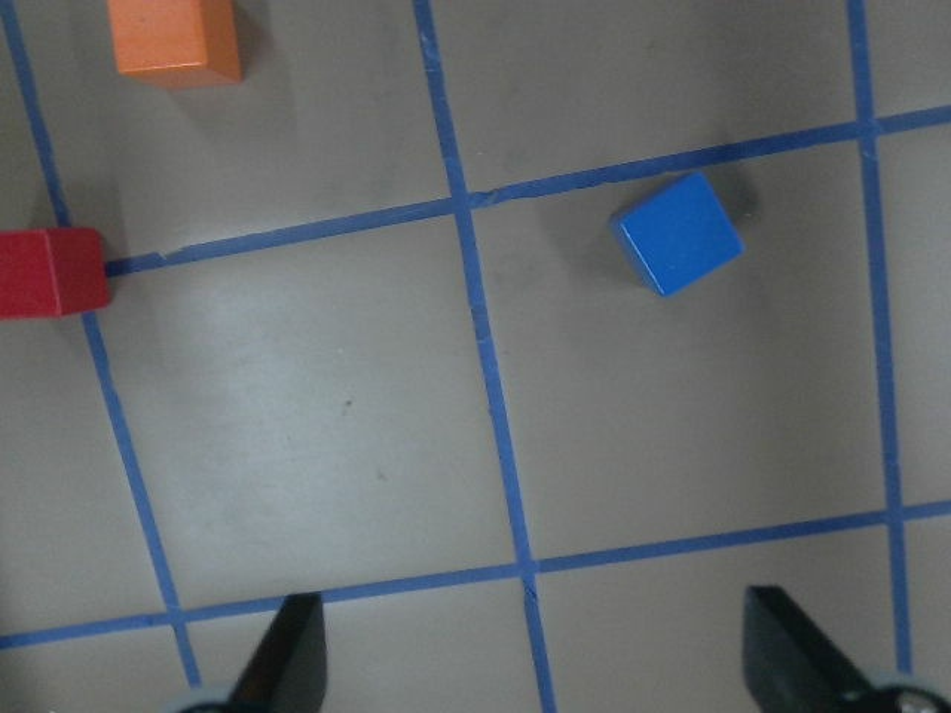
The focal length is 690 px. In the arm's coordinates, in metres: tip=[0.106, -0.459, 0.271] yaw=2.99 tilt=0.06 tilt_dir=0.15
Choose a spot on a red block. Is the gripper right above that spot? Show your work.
Red block: pixel (51, 266)
Spot straight below the gripper: (522, 392)
Gap right in the picture ≈ -0.260 m
Gap up in the picture ≈ 0.084 m
Picture right, in the arm's axes = (cos(yaw), sin(yaw)) = (cos(2.99), sin(2.99)) = (-0.989, 0.151)
Picture up, in the arm's axes = (-sin(yaw), cos(yaw)) = (-0.151, -0.989)
Move = gap right × picture right + gap up × picture up = -0.260 × (-0.989, 0.151) + 0.084 × (-0.151, -0.989) = (0.244, -0.122) m
Target = tip + move = (0.106, -0.459) + (0.244, -0.122) = (0.350, -0.581) m
Length of the move = √(0.244² + (-0.122)²) = 0.273 m
Lined up (within 0.02 m)? 0.273 ≥ 0.02, so no
